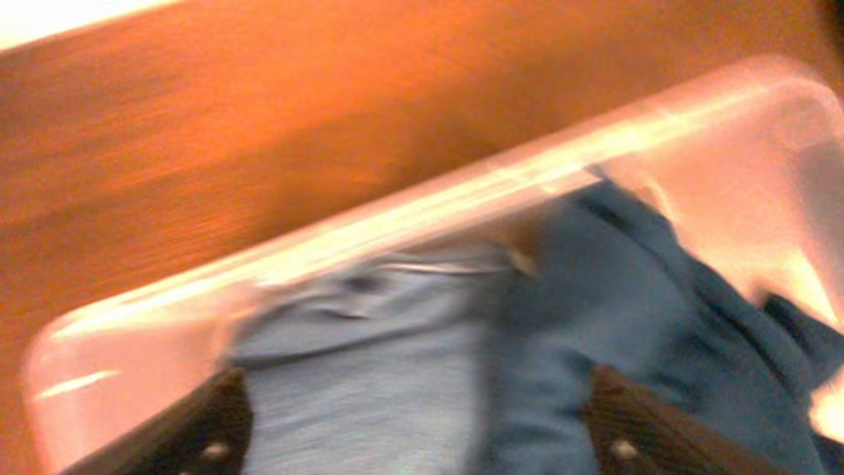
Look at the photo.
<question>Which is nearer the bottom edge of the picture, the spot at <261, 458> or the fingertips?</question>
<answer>the spot at <261, 458></answer>
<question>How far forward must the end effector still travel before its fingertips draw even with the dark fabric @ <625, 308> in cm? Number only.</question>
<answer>10.9</answer>
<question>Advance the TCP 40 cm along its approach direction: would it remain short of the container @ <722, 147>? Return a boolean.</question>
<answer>false</answer>
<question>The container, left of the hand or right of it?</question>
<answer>right</answer>
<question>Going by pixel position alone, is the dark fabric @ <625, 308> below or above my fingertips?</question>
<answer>above</answer>
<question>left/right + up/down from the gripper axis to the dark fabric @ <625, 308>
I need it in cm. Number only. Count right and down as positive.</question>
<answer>(10.3, 5.5)</answer>
